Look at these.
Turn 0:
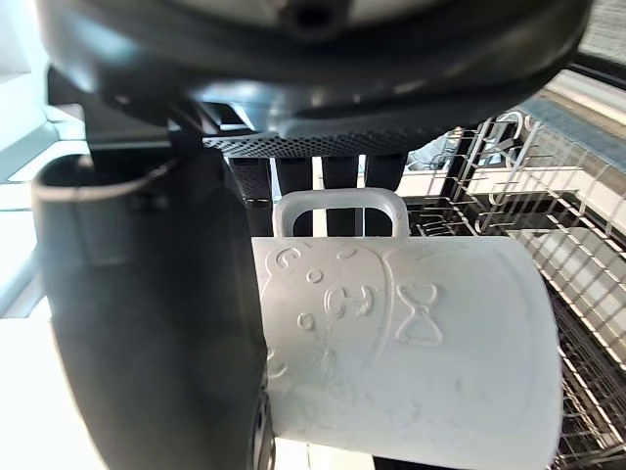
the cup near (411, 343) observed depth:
6.8 cm
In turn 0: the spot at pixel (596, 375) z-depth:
38.4 cm
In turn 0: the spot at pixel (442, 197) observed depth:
66.7 cm
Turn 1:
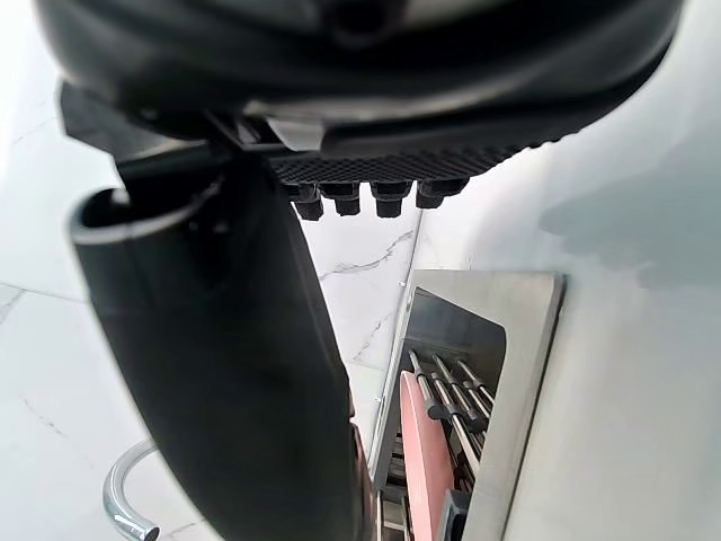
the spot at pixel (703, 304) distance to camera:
5.6 cm
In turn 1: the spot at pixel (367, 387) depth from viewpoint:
59.9 cm
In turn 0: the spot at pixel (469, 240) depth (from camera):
7.9 cm
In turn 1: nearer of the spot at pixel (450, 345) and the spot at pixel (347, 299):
the spot at pixel (450, 345)
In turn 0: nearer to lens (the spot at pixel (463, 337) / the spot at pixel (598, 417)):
the spot at pixel (463, 337)
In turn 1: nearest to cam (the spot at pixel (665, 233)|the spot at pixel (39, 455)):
the spot at pixel (665, 233)
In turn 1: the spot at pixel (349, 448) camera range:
7.5 cm
